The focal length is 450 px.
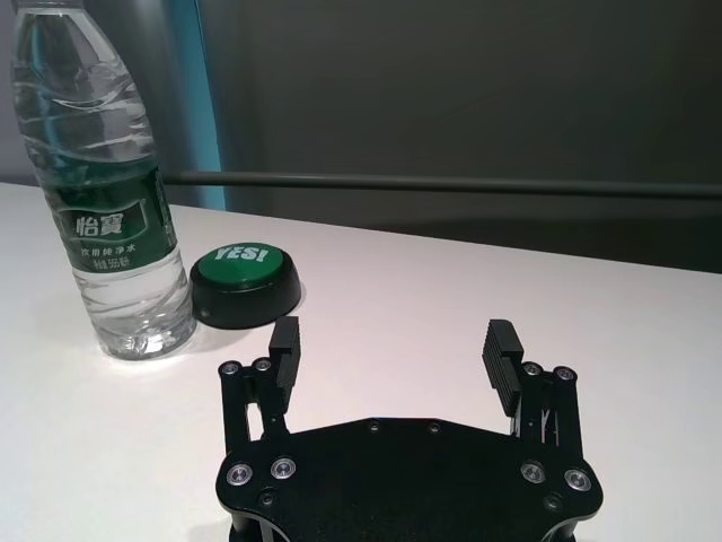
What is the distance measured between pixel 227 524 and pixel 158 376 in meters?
0.12

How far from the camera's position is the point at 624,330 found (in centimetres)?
32.1

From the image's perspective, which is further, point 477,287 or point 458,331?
point 477,287

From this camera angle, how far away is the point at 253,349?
30.1 centimetres

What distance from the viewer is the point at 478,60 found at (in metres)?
0.79

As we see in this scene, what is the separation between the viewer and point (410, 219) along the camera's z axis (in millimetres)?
966

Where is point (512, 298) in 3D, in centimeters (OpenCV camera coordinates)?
(12.0, 1.8, 35.7)

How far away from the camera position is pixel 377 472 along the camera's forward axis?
0.10 meters

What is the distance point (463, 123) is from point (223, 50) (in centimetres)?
48.3

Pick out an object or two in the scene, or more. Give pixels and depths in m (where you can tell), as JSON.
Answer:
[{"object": "clear water bottle", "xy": [114, 192]}, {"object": "low green button", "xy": [245, 283], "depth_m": 0.315}]

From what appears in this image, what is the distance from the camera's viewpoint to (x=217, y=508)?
0.660ft

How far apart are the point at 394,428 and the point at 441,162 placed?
843 mm

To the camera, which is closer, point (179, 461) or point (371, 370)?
point (179, 461)

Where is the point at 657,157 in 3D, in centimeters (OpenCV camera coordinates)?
(53.7, -21.7, 80.6)

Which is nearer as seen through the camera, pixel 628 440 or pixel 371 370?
pixel 628 440

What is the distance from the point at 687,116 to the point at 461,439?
0.91m

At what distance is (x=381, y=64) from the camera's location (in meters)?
0.82

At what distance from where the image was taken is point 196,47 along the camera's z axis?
864mm
